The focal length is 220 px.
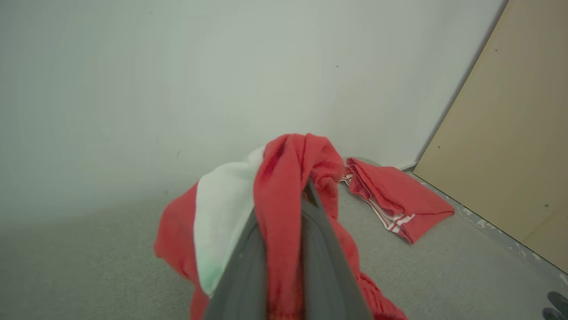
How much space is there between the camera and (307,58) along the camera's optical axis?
1.589 feet

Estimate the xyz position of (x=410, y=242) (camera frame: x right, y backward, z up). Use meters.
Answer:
(0.195, -0.327, -0.115)

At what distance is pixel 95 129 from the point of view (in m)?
0.328

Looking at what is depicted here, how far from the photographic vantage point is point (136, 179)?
1.338 feet

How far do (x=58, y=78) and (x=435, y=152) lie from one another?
139.4cm

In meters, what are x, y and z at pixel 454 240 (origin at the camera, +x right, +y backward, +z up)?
(0.300, -0.368, -0.127)

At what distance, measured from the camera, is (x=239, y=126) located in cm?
47.7

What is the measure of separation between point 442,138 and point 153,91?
126.1cm

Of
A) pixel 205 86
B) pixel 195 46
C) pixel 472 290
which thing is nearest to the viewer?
pixel 472 290

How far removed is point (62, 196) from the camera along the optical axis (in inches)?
13.64

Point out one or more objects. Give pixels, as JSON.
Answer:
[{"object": "garment", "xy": [284, 187]}]

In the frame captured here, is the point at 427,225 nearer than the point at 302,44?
Yes

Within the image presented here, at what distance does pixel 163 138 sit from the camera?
15.63 inches

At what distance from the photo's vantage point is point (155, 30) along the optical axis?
0.310 m

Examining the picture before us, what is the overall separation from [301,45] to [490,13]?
96.9cm

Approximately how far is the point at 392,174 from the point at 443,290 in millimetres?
237

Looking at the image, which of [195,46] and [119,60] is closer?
[119,60]

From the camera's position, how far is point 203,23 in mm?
340
